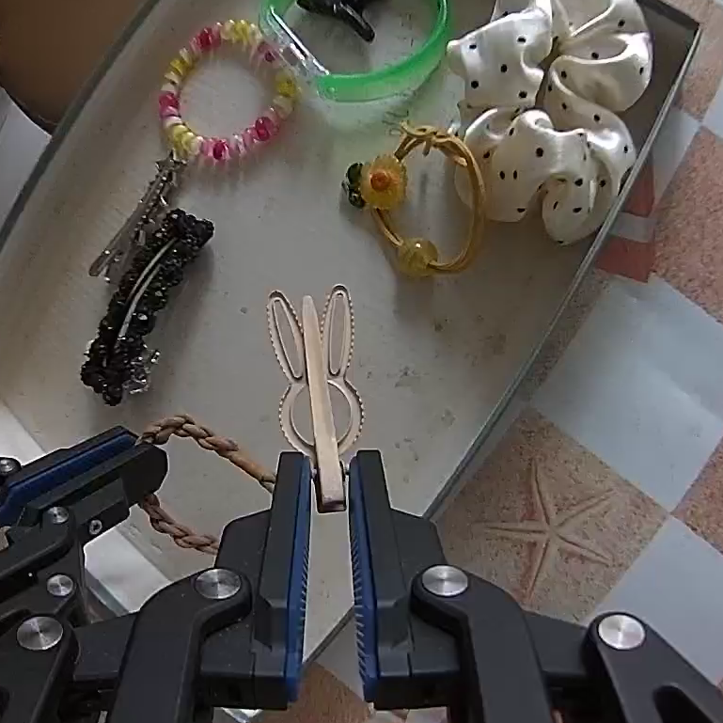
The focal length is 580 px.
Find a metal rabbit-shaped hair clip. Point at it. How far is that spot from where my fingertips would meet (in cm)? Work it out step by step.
Where the fingertips would meet: pixel (328, 484), depth: about 12.9 cm
Metal rabbit-shaped hair clip: pixel (310, 352), depth: about 13.2 cm
Forward = object depth - fingertip depth = 13.2 - 12.9 = 0.3 cm
Right of the fingertips: about -0.4 cm
Down from the fingertips: about -3.0 cm
Distance = sqrt(forward^2 + right^2 + down^2) = sqrt(0.3^2 + (-0.4)^2 + (-3.0)^2) = 3.0 cm
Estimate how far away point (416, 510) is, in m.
0.191
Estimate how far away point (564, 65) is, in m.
0.163
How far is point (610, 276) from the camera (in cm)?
18.3
